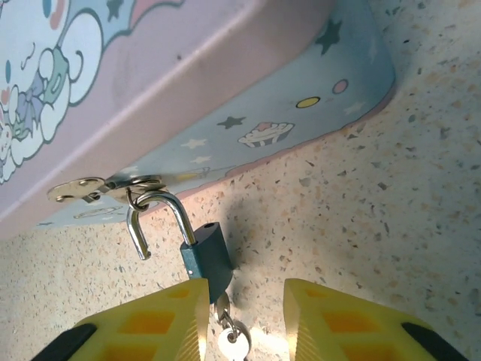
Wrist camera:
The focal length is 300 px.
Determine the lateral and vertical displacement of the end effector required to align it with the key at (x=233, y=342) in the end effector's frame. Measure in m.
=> Left by 0.005 meters; down by 0.049 meters.
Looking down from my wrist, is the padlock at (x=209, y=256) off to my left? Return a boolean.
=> True
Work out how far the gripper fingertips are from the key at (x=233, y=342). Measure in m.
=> 0.053 meters.
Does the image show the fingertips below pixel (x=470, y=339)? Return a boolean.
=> False.
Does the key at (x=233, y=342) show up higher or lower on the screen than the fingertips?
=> Lower.
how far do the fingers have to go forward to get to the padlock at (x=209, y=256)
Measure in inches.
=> 0.9 inches.
